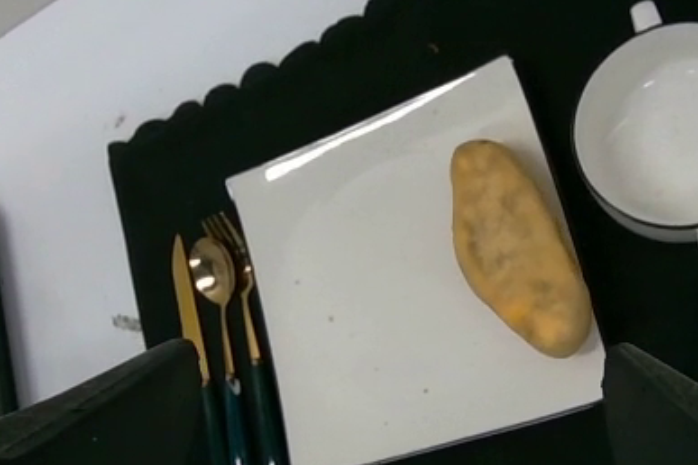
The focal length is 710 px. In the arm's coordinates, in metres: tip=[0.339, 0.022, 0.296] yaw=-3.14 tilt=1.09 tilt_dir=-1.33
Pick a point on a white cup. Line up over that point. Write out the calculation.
White cup: at (684, 119)
Where the gripper would land: (619, 376)
Error right in the picture ≈ 0.042 m
Error up in the picture ≈ 0.137 m
Picture right, in the arm's axes = (cos(yaw), sin(yaw)) = (cos(-3.14), sin(-3.14)) = (-1.000, -0.002)
Picture up, in the arm's axes = (-sin(yaw), cos(yaw)) = (0.002, -1.000)
Move = error right * picture right + error up * picture up = 0.042 * (-1.000, -0.002) + 0.137 * (0.002, -1.000) = (-0.042, -0.137) m
Goal = tip + move = (0.339, 0.022) + (-0.042, -0.137) = (0.297, -0.115) m
Distance to move = sqrt((-0.042)^2 + (-0.137)^2) = 0.143 m
Already lined up (within 0.02 m)? 0.143 >= 0.02, so no
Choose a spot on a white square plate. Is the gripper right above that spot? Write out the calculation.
White square plate: at (395, 363)
Where the gripper would land: (619, 376)
Error right in the picture ≈ -0.134 m
Error up in the picture ≈ 0.009 m
Picture right, in the arm's axes = (cos(yaw), sin(yaw)) = (cos(-3.14), sin(-3.14)) = (-1.000, -0.002)
Picture up, in the arm's axes = (-sin(yaw), cos(yaw)) = (0.002, -1.000)
Move = error right * picture right + error up * picture up = -0.134 * (-1.000, -0.002) + 0.009 * (0.002, -1.000) = (0.134, -0.009) m
Goal = tip + move = (0.339, 0.022) + (0.134, -0.009) = (0.473, 0.013) m
Distance to move = sqrt(0.134^2 + (-0.009)^2) = 0.134 m
Lined up (within 0.02 m)? 0.134 >= 0.02, so no
